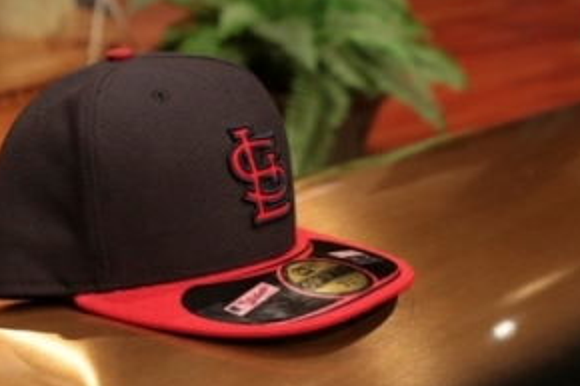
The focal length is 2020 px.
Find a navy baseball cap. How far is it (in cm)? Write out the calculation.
Pixel: (171, 207)
Edges: (3, 147), (407, 287)
Size in pixels = sqrt((407 - 3)**2 + (287 - 147)**2) = 428 px
Real size ~ 26.9 cm
Distance = focal length * real size / size in pixels = 2020 * 26.9 / 428 = 127.0 cm
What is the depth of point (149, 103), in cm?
125.3
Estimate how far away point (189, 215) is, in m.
1.267
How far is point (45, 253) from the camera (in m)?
1.269
